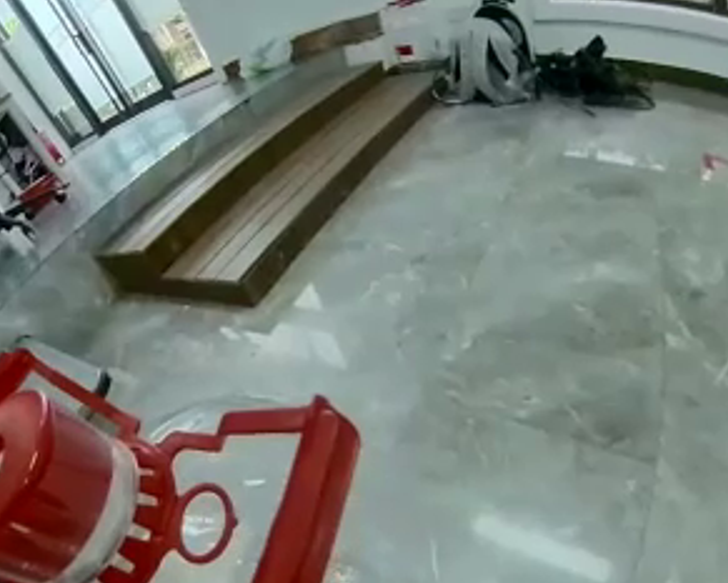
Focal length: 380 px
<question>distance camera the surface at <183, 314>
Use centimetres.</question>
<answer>106.1cm</answer>
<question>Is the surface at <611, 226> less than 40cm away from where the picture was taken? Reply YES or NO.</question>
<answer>NO</answer>
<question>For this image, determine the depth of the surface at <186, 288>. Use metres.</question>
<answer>1.066m</answer>
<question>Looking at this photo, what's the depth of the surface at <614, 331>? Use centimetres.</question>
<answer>68.4cm</answer>
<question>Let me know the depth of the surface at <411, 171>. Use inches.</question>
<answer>54.2in</answer>
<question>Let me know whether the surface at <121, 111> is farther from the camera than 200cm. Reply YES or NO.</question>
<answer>YES</answer>
